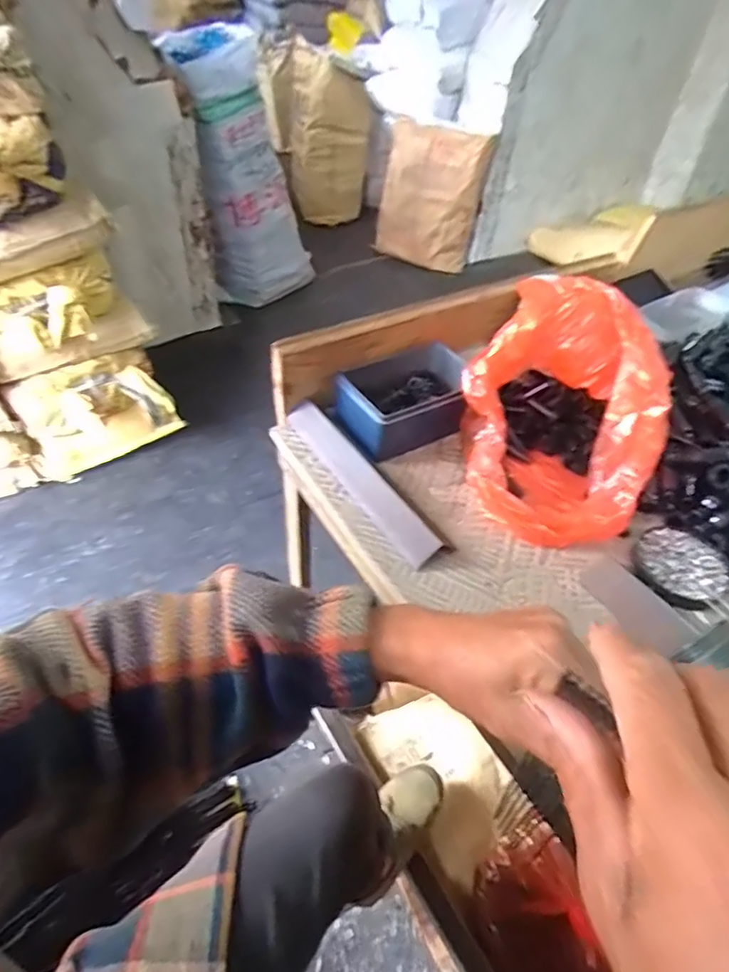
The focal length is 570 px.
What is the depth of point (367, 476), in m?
0.55
